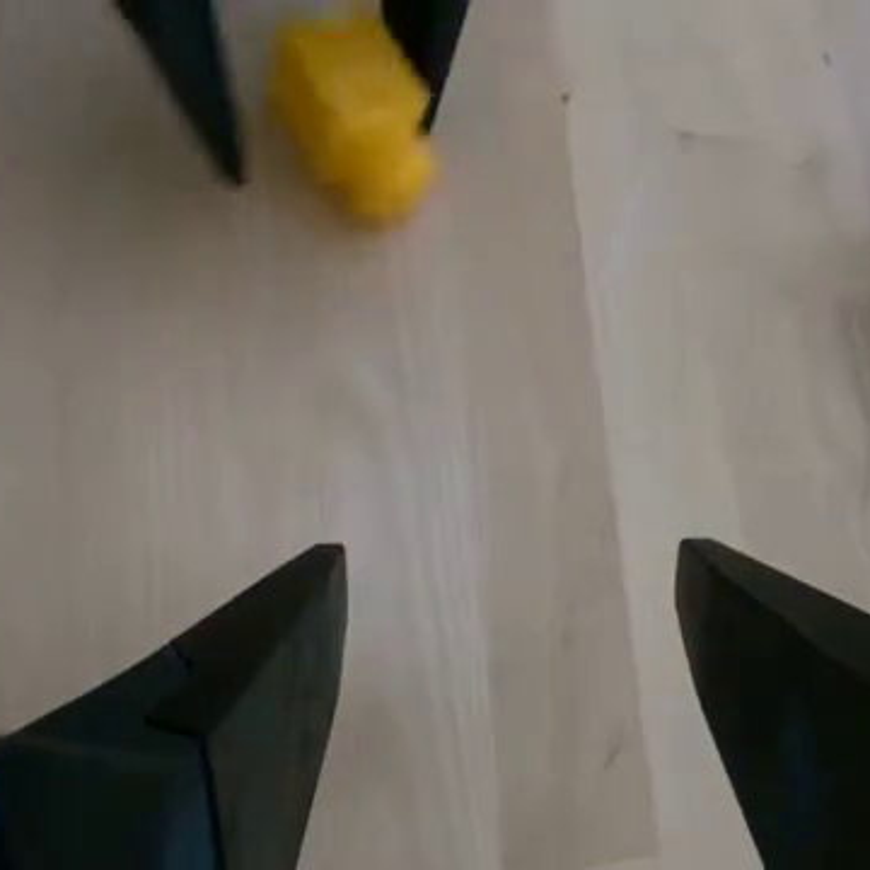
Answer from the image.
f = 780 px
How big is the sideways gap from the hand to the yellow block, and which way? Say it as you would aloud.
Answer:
Four centimetres left.
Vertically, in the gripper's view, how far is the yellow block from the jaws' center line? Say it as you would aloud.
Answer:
Seven centimetres up.
